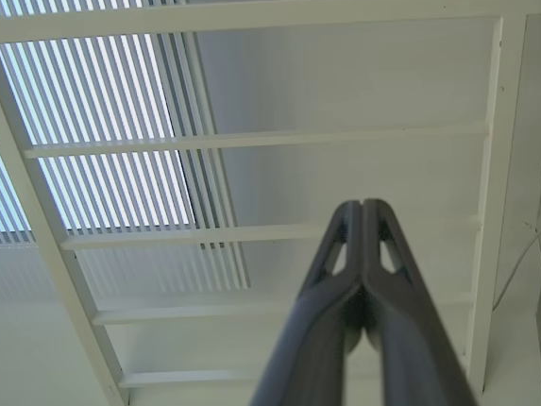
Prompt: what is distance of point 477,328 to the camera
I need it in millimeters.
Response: 973

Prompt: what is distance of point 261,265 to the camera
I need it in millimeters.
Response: 1115

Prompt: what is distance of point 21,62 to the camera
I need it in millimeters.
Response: 928

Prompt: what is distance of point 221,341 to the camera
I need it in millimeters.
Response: 1135

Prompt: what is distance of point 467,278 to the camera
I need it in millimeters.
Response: 1007

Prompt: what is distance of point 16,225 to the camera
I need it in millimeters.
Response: 1228

